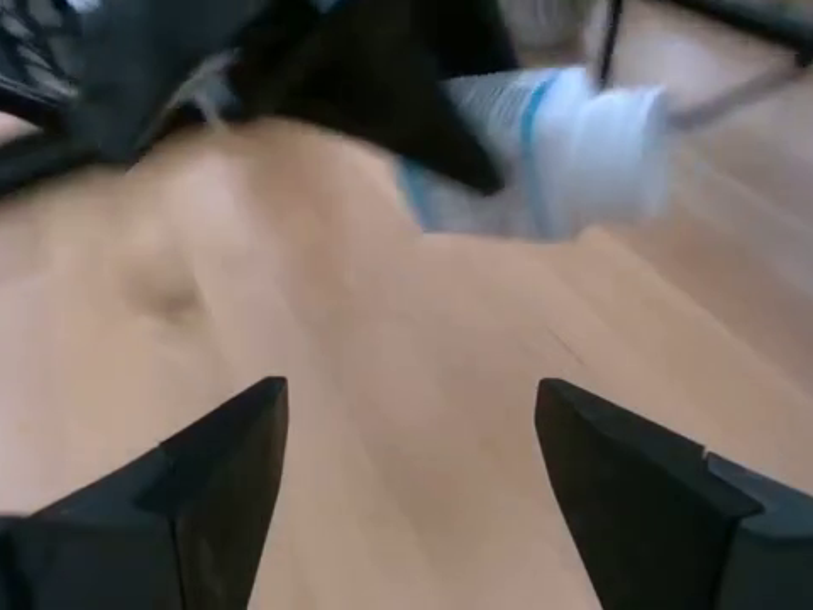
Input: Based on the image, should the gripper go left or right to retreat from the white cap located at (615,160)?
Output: Left.
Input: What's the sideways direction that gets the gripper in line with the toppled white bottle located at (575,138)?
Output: Right.
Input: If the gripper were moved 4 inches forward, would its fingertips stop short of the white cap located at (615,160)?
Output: Nope.
